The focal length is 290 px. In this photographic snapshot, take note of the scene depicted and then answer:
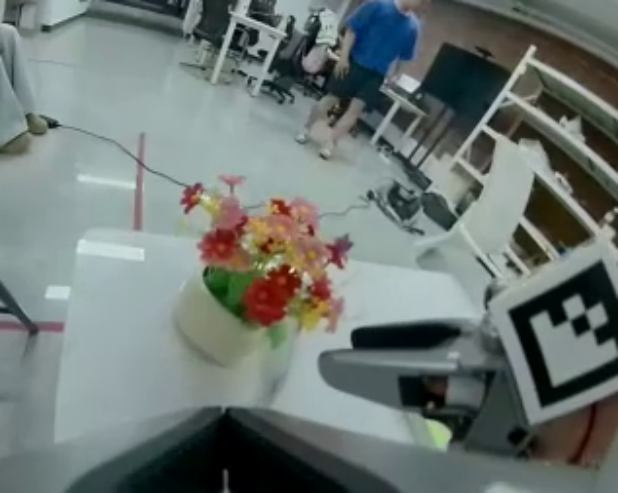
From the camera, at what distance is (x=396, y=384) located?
0.168 m

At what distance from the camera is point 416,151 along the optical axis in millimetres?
4027

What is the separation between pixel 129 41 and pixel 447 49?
398.3 centimetres

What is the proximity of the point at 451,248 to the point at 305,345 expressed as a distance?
92.4cm

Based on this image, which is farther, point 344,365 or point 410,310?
point 410,310

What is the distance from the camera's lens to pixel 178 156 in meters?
1.400

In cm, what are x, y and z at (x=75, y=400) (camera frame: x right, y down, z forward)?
(-20.7, 14.6, 19.3)

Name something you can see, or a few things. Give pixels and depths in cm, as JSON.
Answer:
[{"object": "flowers", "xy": [260, 262], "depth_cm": 22.7}]

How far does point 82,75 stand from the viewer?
5.230 feet

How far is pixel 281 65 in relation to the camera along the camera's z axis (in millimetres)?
3169

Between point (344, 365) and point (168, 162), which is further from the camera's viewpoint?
point (168, 162)

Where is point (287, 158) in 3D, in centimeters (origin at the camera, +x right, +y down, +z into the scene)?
(-13.9, -63.8, 211.8)

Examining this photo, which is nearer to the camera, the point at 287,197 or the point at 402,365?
the point at 402,365

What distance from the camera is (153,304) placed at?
12.34 inches

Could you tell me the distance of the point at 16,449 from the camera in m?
0.318

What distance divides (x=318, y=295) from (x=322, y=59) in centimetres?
361.7

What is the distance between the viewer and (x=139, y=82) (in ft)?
6.318

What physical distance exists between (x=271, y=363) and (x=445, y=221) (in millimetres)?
2963
